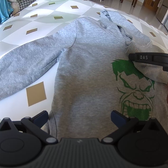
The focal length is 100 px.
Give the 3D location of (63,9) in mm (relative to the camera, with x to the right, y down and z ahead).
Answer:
(-121, -464, 448)

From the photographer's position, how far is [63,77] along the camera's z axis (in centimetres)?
18.5

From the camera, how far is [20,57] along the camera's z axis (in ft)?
0.65

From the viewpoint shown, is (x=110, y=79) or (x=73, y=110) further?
(x=110, y=79)

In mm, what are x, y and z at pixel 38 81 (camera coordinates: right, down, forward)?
(-100, -6, 196)

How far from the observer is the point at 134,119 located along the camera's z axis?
8.4 centimetres

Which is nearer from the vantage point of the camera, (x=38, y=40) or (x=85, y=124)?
(x=85, y=124)

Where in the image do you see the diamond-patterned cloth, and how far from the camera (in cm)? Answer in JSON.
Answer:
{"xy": [36, 93], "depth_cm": 18.4}

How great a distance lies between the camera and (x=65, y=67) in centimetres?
19.4

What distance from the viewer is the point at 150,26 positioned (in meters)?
0.48

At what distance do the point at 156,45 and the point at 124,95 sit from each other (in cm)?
39.2

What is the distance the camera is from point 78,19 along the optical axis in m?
0.25

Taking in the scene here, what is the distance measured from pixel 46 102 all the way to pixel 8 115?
94mm

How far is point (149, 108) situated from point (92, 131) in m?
0.14

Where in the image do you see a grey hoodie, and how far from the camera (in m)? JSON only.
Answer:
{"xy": [88, 77], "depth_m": 0.203}

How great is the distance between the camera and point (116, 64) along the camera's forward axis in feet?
0.74

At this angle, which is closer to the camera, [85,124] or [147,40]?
[85,124]

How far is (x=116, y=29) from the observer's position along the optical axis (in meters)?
0.25

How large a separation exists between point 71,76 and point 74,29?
151mm
